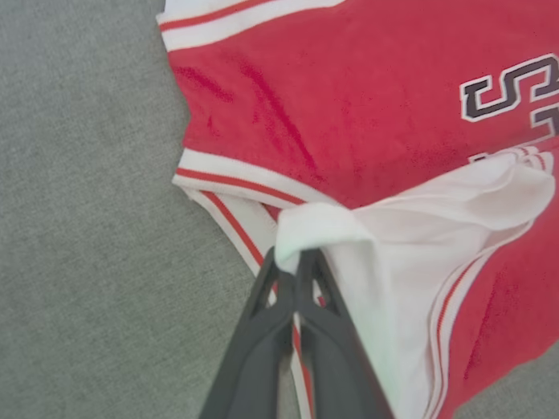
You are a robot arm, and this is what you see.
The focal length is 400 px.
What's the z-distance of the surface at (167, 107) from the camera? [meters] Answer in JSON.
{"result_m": 0.232}
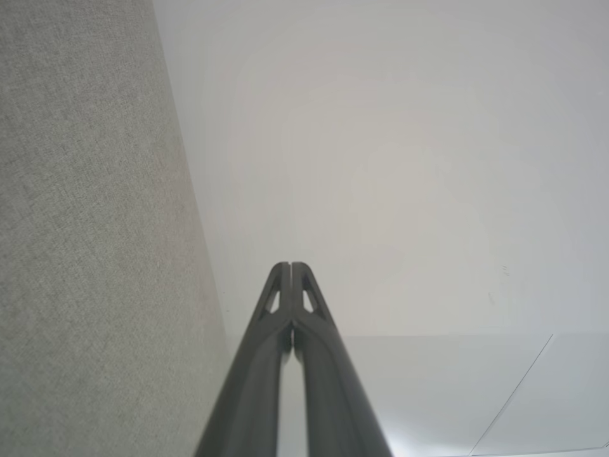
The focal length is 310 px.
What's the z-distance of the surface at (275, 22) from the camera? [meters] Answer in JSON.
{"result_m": 0.427}
